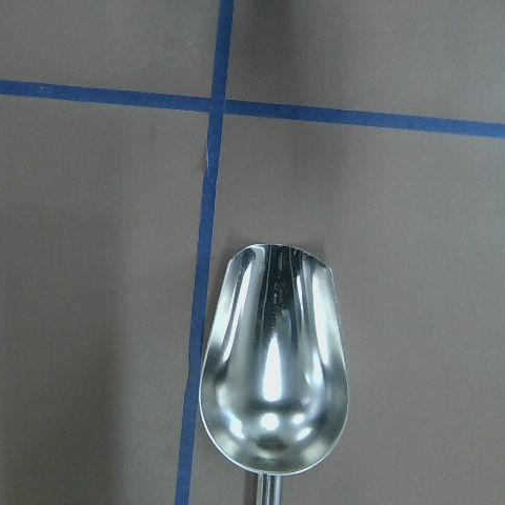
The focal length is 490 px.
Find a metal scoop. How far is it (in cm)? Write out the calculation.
Position in the image: (276, 357)
Opposite edges: (201, 374), (346, 374)
Size in the image = 346 − 201 = 145 px
Physical size ≈ 10.0 cm
Distance = focal length × physical size / size in the image = 490 × 10.0 / 145 = 33.8 cm
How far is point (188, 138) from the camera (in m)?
0.342
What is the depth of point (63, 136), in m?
0.341
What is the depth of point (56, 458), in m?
0.353
